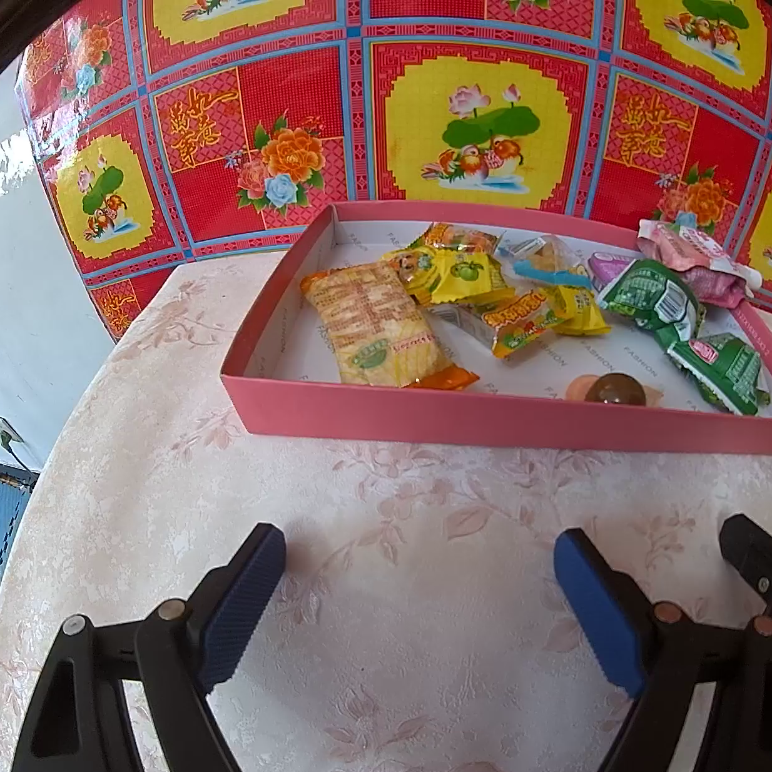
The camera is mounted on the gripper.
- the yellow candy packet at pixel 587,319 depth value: 17.0 cm.
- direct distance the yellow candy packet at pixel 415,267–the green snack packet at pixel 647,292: 12.0 cm.
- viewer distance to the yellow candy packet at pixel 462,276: 14.6 cm.
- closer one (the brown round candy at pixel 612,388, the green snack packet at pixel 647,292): The brown round candy.
